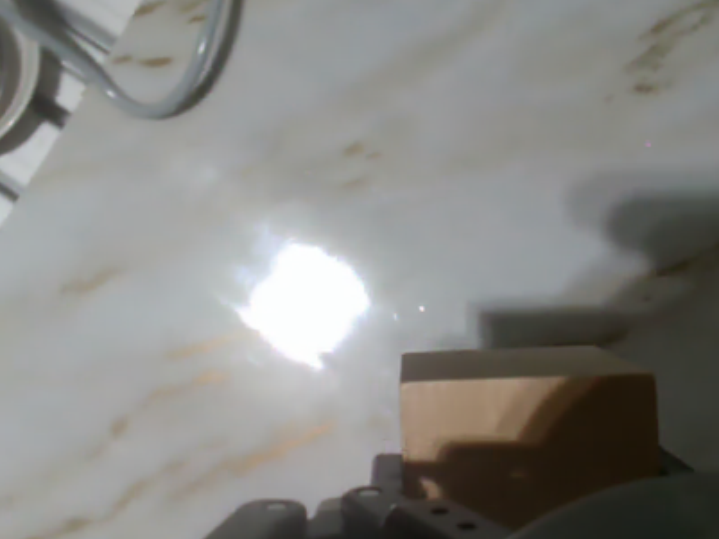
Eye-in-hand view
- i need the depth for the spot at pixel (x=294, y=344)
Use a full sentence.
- In camera coordinates, the spot at pixel (x=294, y=344) has a depth of 15.9in.
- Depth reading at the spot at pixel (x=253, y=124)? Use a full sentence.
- As far as I can tell, the spot at pixel (x=253, y=124) is 16.0in from the camera.
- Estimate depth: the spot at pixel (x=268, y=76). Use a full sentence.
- From the viewpoint of this photo, the spot at pixel (x=268, y=76) is 16.0in away.
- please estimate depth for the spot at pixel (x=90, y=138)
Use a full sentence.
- From where the picture was taken, the spot at pixel (x=90, y=138) is about 16.3in away.
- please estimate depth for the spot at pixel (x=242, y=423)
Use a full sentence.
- The camera sees the spot at pixel (x=242, y=423) at a depth of 16.0in.
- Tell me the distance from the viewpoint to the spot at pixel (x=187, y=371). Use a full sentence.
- The camera sees the spot at pixel (x=187, y=371) at a depth of 16.1in.
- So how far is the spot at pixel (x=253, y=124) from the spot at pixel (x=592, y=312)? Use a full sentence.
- Between the spot at pixel (x=253, y=124) and the spot at pixel (x=592, y=312), the distance is 7.5in.
